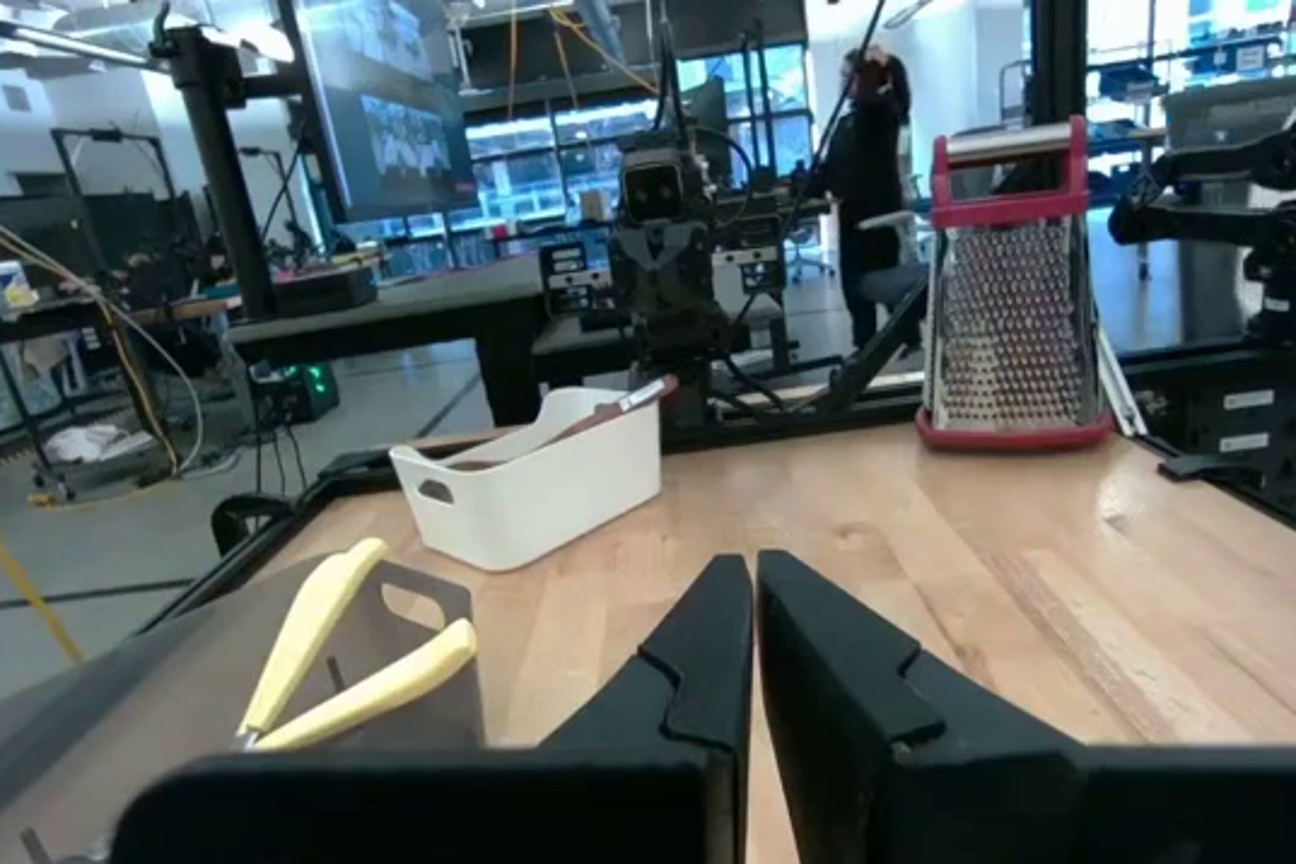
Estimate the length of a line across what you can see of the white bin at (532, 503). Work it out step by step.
Physical size ≈ 19.9 cm
Edges: (418, 520), (657, 436)
Size in the image = √((657 - 418)² + (520 - 436)²) = 253 px
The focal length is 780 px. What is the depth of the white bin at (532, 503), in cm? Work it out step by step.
Distance = focal length · physical size / size in the image = 780 · 19.9 / 253 = 61.4 cm
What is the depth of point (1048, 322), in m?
0.62
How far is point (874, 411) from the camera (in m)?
0.76
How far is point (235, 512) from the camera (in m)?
0.70
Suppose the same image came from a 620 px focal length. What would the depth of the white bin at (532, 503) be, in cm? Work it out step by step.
Distance = focal length · physical size / size in the image = 620 · 19.9 / 253 = 48.8 cm
